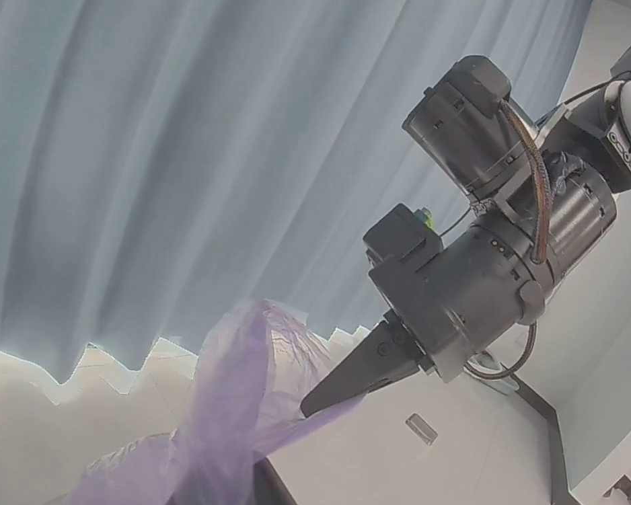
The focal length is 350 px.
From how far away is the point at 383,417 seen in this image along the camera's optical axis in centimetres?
107.9

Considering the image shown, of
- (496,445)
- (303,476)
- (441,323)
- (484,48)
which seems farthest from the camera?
(496,445)

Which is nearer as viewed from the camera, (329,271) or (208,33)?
(208,33)

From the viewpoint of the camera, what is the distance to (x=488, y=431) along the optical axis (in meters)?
1.396

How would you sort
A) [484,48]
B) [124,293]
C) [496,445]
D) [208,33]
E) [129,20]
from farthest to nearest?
1. [496,445]
2. [484,48]
3. [124,293]
4. [208,33]
5. [129,20]

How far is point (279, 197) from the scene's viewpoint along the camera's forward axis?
71.9 centimetres

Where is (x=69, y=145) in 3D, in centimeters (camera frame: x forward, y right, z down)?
(38.7, -32.4, -15.4)

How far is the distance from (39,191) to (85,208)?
0.265 feet

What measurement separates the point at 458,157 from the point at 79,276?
0.504 m

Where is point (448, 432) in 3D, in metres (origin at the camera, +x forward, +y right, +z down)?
(1.210, 0.520, 0.645)

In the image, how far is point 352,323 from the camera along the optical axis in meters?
1.400

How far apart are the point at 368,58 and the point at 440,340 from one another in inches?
25.73

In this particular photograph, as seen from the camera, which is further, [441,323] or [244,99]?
[244,99]

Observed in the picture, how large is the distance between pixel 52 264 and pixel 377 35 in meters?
0.730

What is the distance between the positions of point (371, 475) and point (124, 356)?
2.224ft

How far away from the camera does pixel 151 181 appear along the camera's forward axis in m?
0.537

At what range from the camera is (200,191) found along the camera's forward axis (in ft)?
1.800

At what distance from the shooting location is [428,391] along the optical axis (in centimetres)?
143.0

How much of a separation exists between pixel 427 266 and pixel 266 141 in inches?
21.88

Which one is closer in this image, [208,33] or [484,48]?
[208,33]

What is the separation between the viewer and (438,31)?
818mm

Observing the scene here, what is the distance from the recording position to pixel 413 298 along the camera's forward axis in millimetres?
181

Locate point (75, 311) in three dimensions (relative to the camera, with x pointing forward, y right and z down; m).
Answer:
(0.454, -0.371, 0.091)
